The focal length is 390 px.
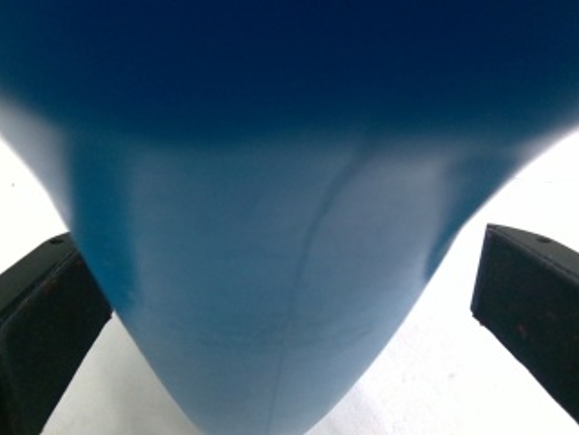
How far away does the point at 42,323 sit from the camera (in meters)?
0.066

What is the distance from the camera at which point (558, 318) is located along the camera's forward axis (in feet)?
0.250

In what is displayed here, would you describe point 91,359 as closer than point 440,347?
Yes

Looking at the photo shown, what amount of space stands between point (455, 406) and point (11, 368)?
15.3 centimetres

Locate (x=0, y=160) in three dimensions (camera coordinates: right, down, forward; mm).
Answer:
(-153, -30, 195)

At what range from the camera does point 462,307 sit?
180 millimetres

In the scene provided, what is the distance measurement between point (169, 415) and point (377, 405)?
79 mm

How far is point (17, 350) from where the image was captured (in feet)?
0.195

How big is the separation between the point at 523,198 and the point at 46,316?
228 millimetres

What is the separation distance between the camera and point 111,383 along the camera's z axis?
14.5 cm

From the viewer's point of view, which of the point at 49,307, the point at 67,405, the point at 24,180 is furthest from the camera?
the point at 24,180

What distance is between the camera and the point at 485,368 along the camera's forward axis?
0.545ft

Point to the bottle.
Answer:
(261, 182)

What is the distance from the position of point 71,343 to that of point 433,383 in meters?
0.138

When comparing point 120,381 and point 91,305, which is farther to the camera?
point 120,381

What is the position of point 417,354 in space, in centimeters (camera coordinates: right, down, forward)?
(5.2, 5.6, 16.6)

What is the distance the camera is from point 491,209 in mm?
212

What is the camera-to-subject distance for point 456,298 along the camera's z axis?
18.2cm
